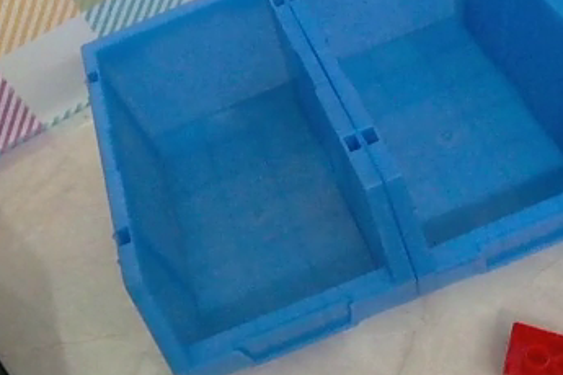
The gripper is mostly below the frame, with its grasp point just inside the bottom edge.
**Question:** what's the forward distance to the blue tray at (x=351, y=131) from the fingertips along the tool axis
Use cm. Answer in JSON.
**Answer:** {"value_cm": 26.4}

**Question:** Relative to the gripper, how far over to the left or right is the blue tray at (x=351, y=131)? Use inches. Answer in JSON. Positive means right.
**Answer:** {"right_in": 2.2}

